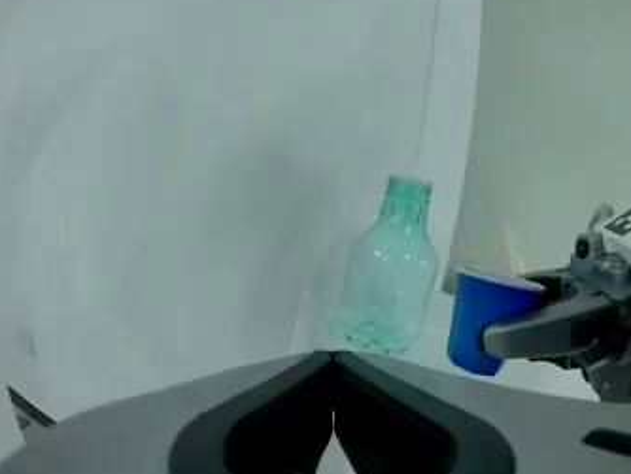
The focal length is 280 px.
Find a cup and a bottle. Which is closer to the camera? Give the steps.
Cup: at (486, 297), depth ~ 18.7 cm
Bottle: at (393, 261), depth ~ 36.0 cm
Depths: 18.7 < 36.0
Answer: cup
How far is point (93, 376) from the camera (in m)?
0.574
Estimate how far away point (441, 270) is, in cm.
50.6
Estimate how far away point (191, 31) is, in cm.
51.6
